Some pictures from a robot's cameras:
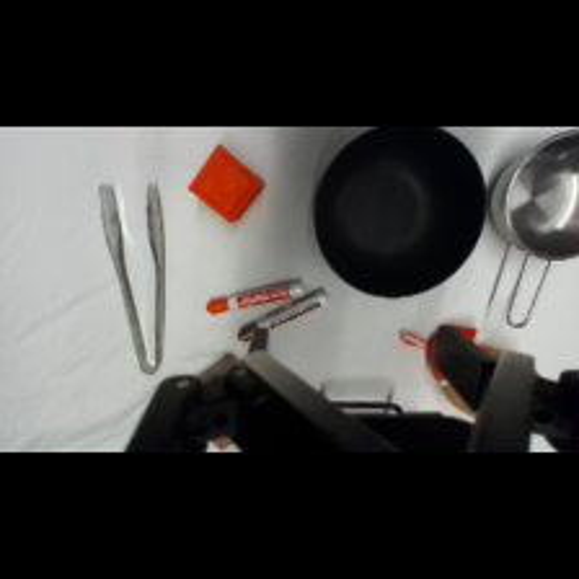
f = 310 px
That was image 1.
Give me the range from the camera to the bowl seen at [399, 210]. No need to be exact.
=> Around 38 centimetres.
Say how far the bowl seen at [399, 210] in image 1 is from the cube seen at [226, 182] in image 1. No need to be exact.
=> Around 21 centimetres.
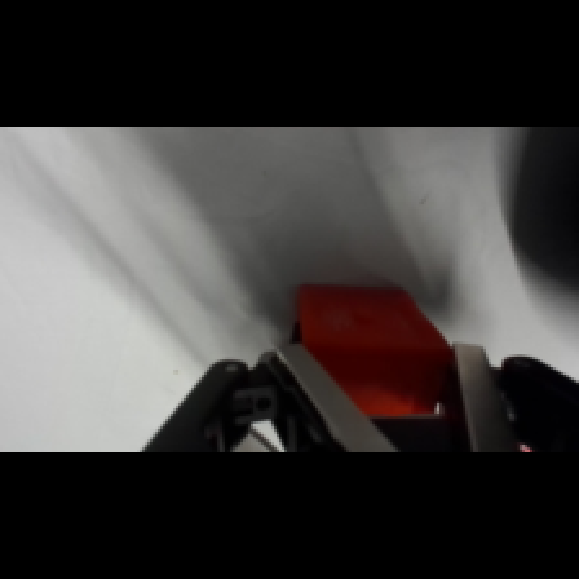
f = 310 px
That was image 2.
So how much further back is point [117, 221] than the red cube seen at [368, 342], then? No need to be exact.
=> Around 3 centimetres.
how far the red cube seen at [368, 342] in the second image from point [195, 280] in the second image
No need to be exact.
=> Around 9 centimetres.
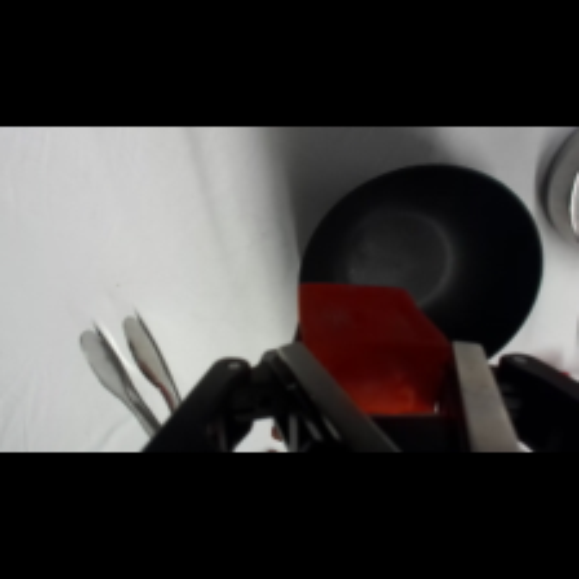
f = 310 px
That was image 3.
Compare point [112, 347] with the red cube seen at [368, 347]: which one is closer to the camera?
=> The red cube seen at [368, 347].
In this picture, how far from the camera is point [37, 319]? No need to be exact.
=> Around 34 centimetres.
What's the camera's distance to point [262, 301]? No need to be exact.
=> Around 32 centimetres.
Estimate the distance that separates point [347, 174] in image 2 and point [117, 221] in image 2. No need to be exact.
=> Around 11 centimetres.
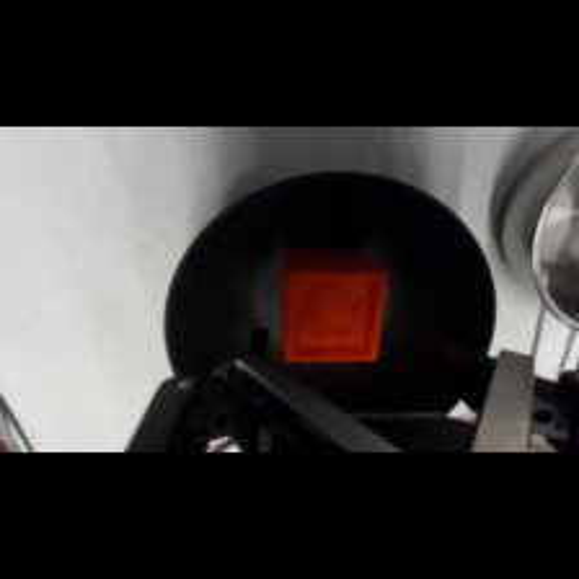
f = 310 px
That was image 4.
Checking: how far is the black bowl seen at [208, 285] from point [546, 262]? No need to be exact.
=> Around 23 centimetres.
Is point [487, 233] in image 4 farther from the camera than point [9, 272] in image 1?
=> No.
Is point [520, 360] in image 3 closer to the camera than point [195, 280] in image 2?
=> Yes.
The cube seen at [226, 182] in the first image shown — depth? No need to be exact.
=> Around 32 centimetres.
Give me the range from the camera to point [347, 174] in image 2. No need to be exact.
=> Around 13 centimetres.
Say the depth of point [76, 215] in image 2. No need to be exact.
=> Around 14 centimetres.
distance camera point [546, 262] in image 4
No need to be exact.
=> Around 21 centimetres.
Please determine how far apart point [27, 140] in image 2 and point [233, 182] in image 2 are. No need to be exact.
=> Around 9 centimetres.
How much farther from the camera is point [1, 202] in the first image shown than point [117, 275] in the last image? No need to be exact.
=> 15 centimetres.
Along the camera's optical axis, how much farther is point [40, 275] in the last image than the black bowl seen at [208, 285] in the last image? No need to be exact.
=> Around 3 centimetres.
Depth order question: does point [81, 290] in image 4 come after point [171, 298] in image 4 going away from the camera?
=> Yes.
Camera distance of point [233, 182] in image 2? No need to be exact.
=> Around 14 centimetres.
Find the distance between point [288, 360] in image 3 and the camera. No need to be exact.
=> Around 10 centimetres.
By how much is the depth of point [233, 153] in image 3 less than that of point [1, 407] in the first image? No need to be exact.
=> 16 centimetres.
